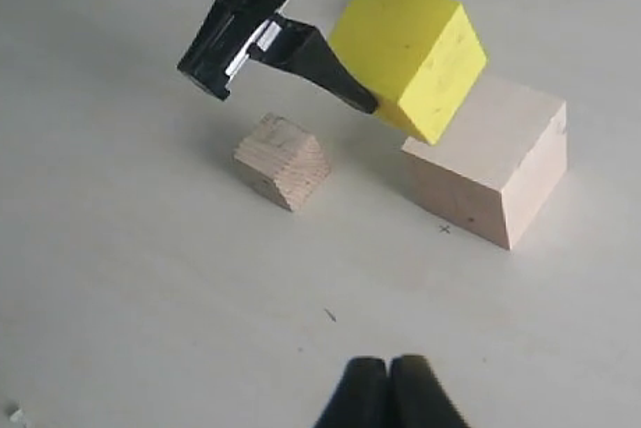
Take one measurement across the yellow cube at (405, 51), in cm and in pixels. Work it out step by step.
True size ≈ 8.3 cm
Edge pixels: (344, 13), (468, 90)
Apparent size = √((468 − 344)² + (90 − 13)²) = 146 px
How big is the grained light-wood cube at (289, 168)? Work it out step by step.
True size ≈ 6.7 cm
Edge pixels: (250, 134), (314, 189)
Apparent size = √((314 − 250)² + (189 − 134)²) = 84 px
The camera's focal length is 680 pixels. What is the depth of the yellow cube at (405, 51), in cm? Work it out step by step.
Distance from the camera = focal length × true size ÷ apparent size = 680 × 8.3 ÷ 146 = 38.7 cm
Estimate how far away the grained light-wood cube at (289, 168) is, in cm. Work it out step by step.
Distance from the camera = focal length × true size ÷ apparent size = 680 × 6.7 ÷ 84 = 54.2 cm
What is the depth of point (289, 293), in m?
0.518
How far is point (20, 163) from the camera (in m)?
0.661
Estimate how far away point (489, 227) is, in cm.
48.0
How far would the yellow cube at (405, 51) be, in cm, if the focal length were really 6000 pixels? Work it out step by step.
Distance from the camera = focal length × true size ÷ apparent size = 6000 × 8.3 ÷ 146 = 341.1 cm
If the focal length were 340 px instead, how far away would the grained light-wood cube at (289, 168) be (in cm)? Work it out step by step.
Distance from the camera = focal length × true size ÷ apparent size = 340 × 6.7 ÷ 84 = 27.1 cm
